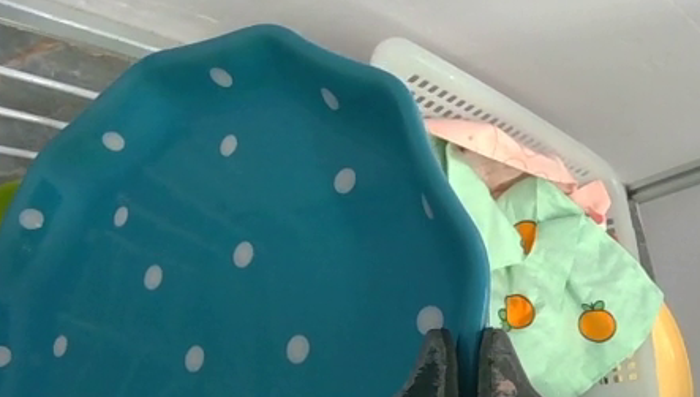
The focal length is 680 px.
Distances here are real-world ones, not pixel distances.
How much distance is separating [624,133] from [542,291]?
11.23 inches

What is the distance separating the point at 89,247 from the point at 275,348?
0.254ft

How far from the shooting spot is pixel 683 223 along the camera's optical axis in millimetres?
922

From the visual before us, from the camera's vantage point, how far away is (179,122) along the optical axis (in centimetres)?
21.5

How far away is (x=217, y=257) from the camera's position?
195mm

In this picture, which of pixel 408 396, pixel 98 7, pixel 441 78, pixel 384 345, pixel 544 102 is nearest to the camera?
pixel 408 396

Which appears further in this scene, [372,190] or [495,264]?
[495,264]

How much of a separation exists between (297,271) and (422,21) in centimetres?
37.0

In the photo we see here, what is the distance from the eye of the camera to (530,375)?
565 mm

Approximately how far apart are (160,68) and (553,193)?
0.464 metres

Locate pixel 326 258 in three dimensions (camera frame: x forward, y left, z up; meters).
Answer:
(0.176, 0.005, -0.015)

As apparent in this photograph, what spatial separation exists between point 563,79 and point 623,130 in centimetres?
18.8

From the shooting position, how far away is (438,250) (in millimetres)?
154

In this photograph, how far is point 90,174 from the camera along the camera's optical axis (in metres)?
0.223

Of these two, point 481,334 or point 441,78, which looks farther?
point 441,78

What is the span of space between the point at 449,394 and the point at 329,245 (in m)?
0.079

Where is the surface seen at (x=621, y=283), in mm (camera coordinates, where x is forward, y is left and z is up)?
(605, -254, -79)

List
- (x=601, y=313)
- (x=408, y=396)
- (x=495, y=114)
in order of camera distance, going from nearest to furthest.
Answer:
1. (x=408, y=396)
2. (x=495, y=114)
3. (x=601, y=313)

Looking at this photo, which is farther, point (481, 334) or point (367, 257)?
point (367, 257)

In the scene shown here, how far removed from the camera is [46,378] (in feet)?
0.708

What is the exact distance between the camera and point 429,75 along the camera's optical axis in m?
0.496

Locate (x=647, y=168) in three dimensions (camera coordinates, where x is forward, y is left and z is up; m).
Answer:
(0.907, -0.414, 0.045)

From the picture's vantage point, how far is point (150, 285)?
0.672ft
